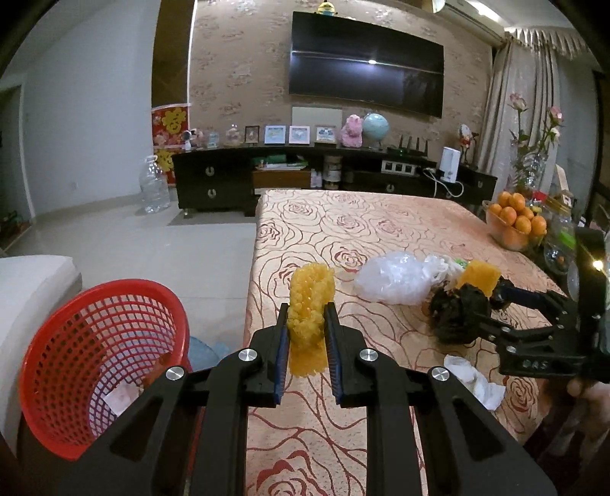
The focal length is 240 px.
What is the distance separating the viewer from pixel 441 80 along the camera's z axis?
126.4cm

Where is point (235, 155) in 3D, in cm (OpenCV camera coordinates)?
(-40.5, -57.4, 125.2)

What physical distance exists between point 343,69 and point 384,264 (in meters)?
1.637

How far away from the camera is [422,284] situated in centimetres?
25.9

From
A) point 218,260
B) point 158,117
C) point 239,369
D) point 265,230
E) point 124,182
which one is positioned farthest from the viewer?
point 124,182

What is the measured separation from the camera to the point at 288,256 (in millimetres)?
369

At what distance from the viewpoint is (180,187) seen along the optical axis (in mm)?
1281

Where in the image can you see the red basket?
[69, 343]

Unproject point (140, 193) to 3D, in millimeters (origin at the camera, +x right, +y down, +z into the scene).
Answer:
(-1464, -535, 1669)

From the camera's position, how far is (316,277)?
0.130 m

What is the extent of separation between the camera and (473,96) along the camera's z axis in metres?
1.395

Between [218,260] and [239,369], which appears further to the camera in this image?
[218,260]

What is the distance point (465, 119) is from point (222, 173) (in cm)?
212.2

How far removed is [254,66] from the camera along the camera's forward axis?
1.283 meters

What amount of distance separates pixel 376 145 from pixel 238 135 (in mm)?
917

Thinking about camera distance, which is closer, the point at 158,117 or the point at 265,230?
the point at 265,230

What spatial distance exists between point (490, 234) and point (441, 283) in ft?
1.299

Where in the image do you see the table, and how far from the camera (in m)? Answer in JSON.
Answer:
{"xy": [381, 225], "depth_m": 0.491}

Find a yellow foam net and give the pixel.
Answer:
(310, 317)

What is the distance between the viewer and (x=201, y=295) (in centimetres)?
85.1
